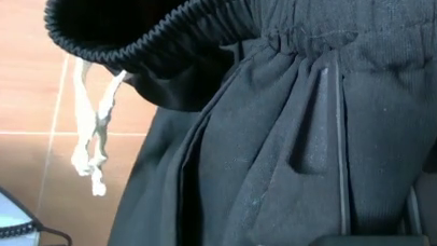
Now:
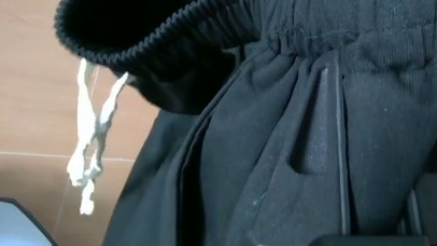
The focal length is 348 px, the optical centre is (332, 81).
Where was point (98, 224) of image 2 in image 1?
[84, 199]
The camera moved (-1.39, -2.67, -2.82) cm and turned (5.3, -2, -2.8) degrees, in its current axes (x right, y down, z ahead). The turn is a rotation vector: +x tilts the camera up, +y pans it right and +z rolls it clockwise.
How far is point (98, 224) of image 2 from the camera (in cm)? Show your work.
Same point in image 1: (84, 199)
Lens distortion: too large to triangulate
Depth by eye ≈ 102.6 cm
